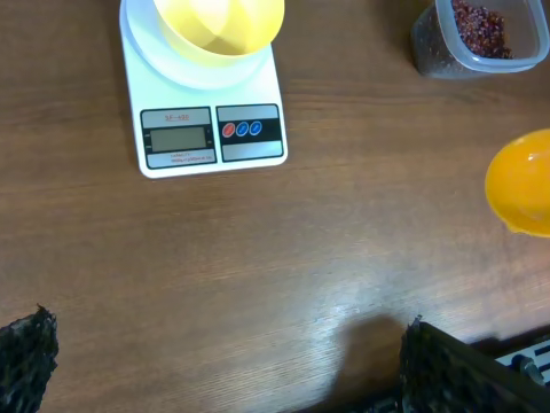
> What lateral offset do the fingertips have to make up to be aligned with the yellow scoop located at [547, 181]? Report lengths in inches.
Right by 7.6 inches
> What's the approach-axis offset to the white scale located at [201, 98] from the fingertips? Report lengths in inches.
Roughly 11.9 inches
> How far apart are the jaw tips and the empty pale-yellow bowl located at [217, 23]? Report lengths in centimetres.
Roughly 33.6 centimetres
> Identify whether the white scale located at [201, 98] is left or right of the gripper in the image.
Left
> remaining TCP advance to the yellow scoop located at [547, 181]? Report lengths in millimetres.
Roughly 141 millimetres
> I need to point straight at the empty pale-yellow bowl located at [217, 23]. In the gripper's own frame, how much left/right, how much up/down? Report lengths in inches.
Left by 0.7 inches, then up by 2.9 inches
